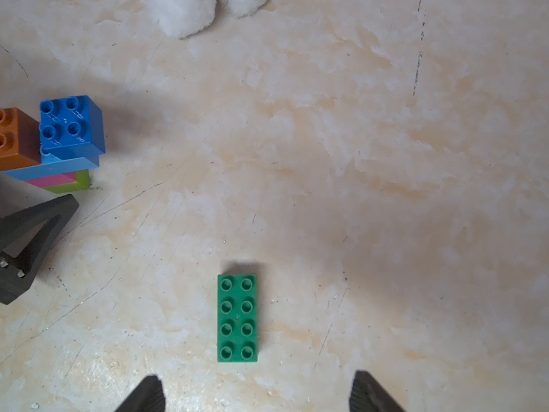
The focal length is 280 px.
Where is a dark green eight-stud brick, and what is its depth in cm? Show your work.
Pixel: (236, 319)
Endpoints: (218, 318), (257, 318)
Apparent span = 257 - 218 = 39 px
True span ≈ 3.2 cm
Depth = focal length * true span / apparent span = 280 * 3.2 / 39 = 23.0 cm
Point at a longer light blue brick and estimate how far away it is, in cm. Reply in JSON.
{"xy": [51, 166], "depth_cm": 20.6}
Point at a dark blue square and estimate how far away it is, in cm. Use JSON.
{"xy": [71, 125], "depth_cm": 18.7}
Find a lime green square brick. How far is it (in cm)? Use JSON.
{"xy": [79, 182], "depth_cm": 24.7}
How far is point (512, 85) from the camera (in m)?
0.272
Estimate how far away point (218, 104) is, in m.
0.273
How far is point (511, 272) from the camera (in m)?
0.250
